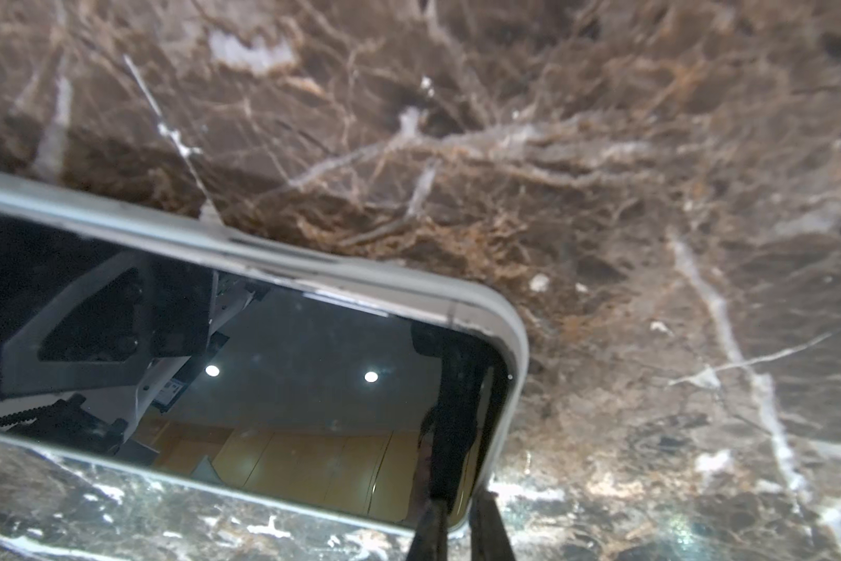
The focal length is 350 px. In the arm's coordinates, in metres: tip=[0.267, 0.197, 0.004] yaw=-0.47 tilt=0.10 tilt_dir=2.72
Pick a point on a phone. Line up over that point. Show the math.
Phone: pixel (181, 350)
Where the gripper would land: (459, 476)
Offset right in the image ≈ -0.063 m
Offset up in the image ≈ 0.044 m
Image right, in the arm's axes = (cos(yaw), sin(yaw)) = (cos(-0.47), sin(-0.47)) = (0.892, -0.453)
Image up, in the arm's axes = (-sin(yaw), cos(yaw)) = (0.453, 0.892)
Move = offset right * image right + offset up * image up = -0.063 * (0.892, -0.453) + 0.044 * (0.453, 0.892) = (-0.036, 0.068) m
New position = tip + move = (0.267, 0.197) + (-0.036, 0.068) = (0.231, 0.265) m
Distance to move = sqrt((-0.036)^2 + 0.068^2) = 0.077 m
Lined up to begin with (within 0.02 m)? 0.077 >= 0.02, so no
